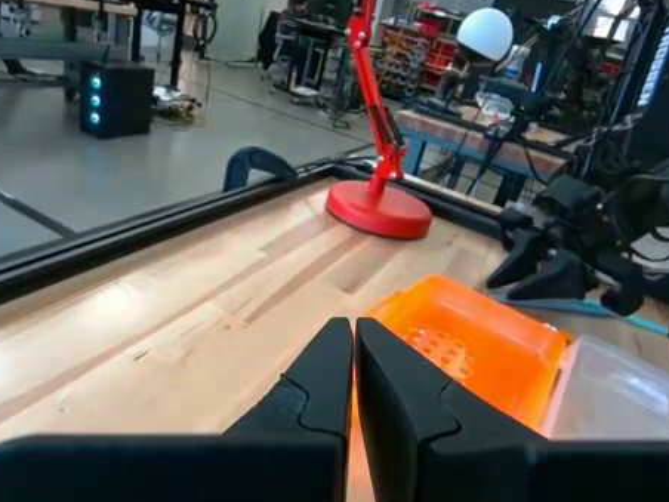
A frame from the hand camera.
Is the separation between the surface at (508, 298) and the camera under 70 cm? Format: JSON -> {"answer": true}
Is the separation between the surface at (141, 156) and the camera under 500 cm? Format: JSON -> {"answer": true}
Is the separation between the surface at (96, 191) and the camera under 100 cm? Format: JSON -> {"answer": false}
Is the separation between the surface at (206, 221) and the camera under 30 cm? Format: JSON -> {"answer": false}
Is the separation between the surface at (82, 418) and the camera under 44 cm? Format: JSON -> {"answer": true}
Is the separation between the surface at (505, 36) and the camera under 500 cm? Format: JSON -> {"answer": true}
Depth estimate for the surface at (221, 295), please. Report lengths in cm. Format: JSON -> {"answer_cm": 41.7}
